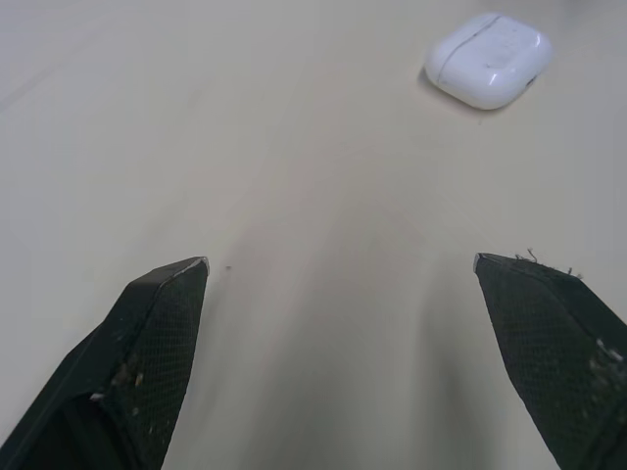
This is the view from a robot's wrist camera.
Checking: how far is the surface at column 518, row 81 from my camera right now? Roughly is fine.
Estimated at 17 cm.
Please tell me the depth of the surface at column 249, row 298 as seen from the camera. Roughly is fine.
Maybe 13 cm.
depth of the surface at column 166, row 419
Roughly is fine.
It's 7 cm away.
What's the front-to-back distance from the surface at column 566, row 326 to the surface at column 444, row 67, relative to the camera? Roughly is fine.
Just about 11 cm.
